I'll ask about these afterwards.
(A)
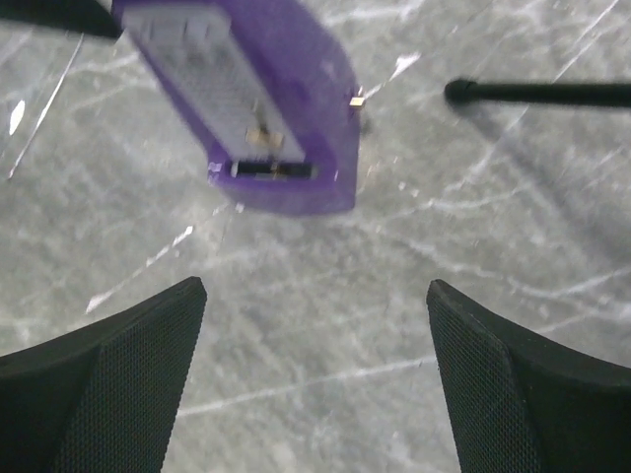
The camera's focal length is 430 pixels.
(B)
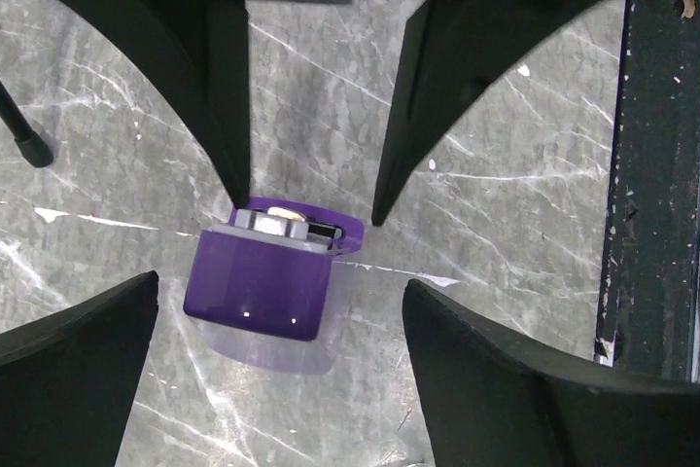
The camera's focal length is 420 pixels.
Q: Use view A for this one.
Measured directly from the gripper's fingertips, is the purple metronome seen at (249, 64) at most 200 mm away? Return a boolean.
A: True
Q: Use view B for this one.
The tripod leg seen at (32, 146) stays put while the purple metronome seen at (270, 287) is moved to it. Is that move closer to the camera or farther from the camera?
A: Farther.
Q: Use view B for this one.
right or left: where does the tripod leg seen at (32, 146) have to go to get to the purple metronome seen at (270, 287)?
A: Right.
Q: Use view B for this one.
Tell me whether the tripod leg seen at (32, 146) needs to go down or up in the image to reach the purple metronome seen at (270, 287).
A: Down.
